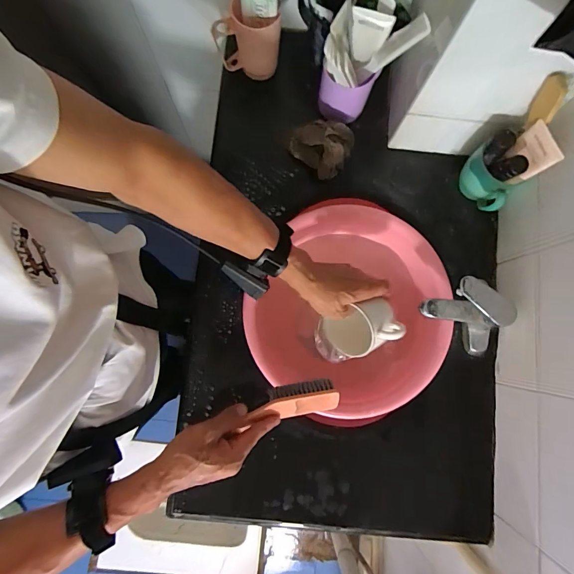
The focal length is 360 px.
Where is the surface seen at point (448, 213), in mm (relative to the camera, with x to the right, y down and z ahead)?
(286, -130, 645)

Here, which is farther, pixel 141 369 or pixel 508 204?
pixel 508 204

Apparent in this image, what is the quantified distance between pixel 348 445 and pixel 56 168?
53.2 cm

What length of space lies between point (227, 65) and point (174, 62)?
26.4 centimetres

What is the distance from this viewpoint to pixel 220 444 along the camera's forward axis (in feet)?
1.415

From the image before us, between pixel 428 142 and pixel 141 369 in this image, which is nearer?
pixel 141 369

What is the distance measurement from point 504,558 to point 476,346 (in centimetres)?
31.5

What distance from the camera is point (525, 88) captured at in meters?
0.471

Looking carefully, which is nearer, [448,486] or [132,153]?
[132,153]

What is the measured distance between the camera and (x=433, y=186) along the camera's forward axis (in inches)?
25.67

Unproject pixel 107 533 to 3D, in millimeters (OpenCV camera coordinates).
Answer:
(-183, 251, 370)

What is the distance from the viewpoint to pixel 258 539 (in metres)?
1.254

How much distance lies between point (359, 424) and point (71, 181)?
0.511 m

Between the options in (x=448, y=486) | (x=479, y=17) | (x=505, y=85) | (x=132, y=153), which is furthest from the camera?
(x=448, y=486)

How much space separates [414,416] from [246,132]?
560 mm

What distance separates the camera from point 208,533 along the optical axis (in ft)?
4.156

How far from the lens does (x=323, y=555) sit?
1242 mm

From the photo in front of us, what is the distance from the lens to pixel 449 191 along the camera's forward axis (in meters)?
0.645

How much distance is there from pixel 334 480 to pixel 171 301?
15.05 inches

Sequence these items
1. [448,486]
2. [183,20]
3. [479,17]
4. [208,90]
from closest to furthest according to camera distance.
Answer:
[479,17] < [448,486] < [183,20] < [208,90]

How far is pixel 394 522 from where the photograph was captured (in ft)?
1.807

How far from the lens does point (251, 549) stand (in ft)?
4.054

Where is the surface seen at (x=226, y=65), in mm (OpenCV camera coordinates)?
(-105, -389, 638)
